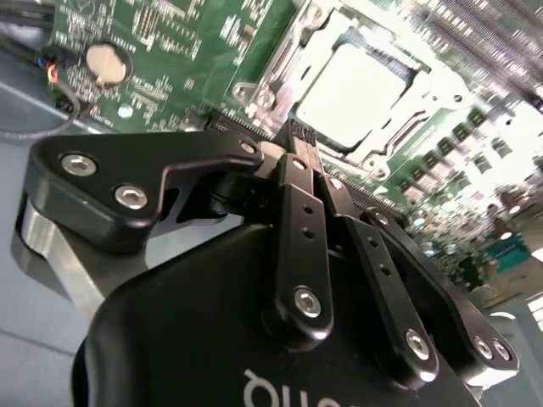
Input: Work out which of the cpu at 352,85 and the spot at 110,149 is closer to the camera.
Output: the spot at 110,149
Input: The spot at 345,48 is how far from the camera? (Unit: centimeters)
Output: 15.3 centimeters
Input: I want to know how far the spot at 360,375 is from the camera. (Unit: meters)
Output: 0.068 meters
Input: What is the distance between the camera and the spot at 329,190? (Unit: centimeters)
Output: 12.6 centimeters
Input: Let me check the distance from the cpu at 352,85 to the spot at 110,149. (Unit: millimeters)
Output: 121 millimeters
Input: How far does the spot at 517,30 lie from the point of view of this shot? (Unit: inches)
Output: 5.7 inches
